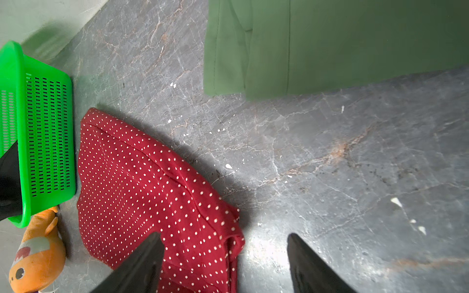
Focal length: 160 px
### hmm, the red polka-dot skirt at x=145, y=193... left of my hand or right?
left

